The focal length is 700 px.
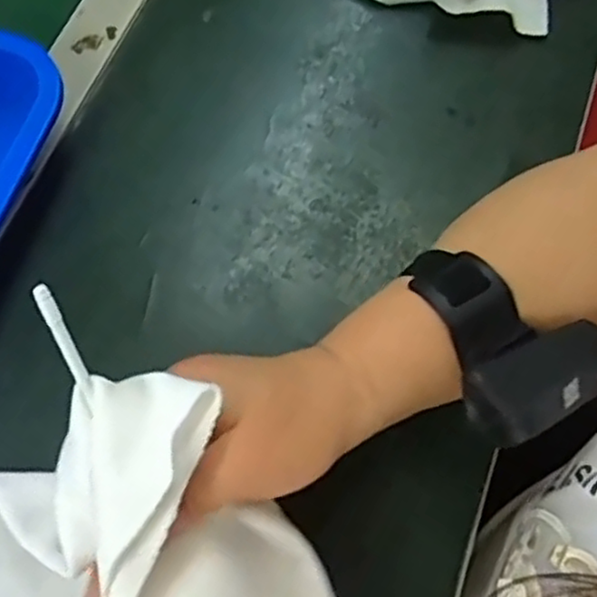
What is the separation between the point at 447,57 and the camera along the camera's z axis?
0.445 metres

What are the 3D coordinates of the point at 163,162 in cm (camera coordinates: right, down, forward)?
(-8.2, -8.3, 41.6)

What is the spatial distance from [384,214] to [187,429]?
0.672 ft

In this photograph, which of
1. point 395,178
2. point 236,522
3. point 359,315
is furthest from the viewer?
point 395,178

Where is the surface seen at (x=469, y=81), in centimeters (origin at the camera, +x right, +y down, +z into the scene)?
(11.2, -14.3, 44.5)

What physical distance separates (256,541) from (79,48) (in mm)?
329

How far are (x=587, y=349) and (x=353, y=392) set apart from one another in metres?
0.106

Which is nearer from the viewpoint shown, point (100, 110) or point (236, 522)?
point (236, 522)

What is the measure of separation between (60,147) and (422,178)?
0.724 feet

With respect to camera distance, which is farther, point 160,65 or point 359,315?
point 160,65

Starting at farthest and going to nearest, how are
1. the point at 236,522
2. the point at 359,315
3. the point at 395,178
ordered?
1. the point at 395,178
2. the point at 359,315
3. the point at 236,522

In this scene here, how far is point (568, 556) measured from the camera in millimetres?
287

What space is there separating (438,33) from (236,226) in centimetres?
18.8

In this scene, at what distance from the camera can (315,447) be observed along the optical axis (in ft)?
0.961

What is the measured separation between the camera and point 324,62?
43.7cm

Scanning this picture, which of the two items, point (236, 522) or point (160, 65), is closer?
point (236, 522)

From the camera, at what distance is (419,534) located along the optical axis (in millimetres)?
351

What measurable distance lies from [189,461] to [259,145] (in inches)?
8.95

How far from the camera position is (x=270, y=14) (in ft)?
1.483

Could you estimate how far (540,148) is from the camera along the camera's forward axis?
44.5 cm

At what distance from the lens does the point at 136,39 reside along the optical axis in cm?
43.7

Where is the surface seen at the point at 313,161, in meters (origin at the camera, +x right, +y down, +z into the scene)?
(0.009, -0.084, 0.417)

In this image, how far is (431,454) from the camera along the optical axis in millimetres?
355
